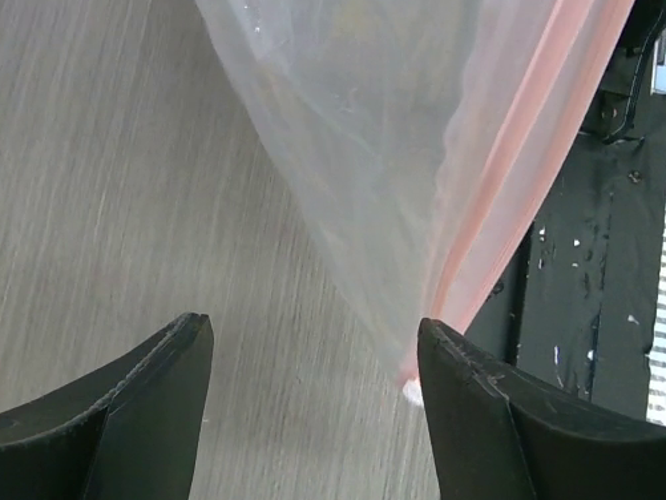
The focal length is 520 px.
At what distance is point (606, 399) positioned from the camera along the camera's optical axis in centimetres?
38.9

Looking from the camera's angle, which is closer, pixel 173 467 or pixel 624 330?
pixel 173 467

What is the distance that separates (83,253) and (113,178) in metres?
0.059

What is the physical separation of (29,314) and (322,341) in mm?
210

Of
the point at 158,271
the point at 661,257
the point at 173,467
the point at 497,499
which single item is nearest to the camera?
the point at 497,499

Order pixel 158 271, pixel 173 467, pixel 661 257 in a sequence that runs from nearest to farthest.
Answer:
pixel 173 467 → pixel 158 271 → pixel 661 257

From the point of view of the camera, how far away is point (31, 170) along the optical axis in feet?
1.249

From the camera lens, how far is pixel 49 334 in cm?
36.3

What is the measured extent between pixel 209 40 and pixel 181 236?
0.158 metres

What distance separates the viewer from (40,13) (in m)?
0.402

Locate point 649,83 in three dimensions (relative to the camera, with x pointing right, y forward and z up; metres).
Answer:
(0.265, 0.441, 0.139)

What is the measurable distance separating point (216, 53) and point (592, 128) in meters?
0.305

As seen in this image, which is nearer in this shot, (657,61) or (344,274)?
(344,274)

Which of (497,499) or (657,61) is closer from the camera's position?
(497,499)

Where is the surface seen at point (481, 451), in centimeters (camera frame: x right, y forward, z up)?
(2.7, 9.3, -3.6)

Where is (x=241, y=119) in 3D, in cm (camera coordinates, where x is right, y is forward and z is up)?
(-7.1, 40.4, 10.1)

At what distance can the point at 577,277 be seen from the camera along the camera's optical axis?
1.334 ft

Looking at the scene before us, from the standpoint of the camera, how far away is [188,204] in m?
0.388

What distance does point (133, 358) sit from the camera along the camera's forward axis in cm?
10.7

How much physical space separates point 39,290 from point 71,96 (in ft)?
0.486

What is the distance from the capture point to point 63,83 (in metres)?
0.394

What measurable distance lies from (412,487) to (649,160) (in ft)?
1.055

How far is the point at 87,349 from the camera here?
1.193 feet
